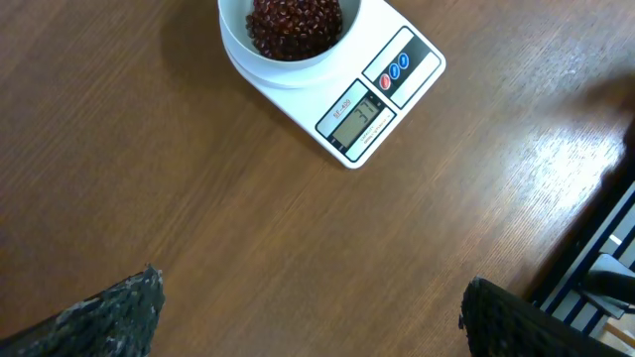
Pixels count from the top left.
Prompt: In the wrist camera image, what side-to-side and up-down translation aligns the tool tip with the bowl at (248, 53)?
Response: left by 0.059 metres / up by 0.048 metres

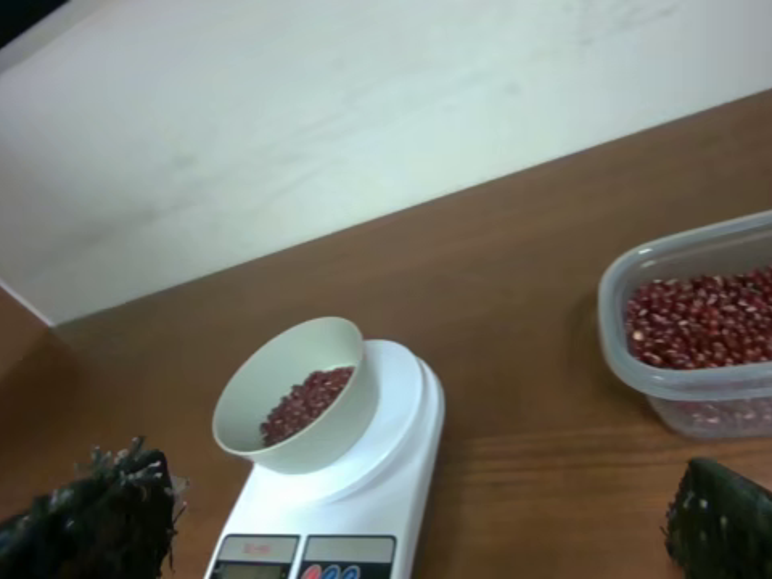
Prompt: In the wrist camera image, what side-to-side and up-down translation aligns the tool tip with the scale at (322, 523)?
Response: left by 0.071 metres / down by 0.208 metres

